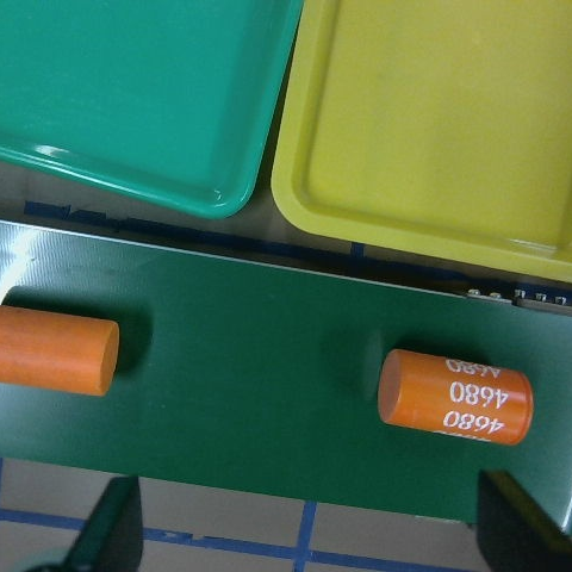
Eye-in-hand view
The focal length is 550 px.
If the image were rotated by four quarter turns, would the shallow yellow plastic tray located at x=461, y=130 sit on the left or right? Right.
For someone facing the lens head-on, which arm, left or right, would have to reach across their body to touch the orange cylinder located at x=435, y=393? Right.
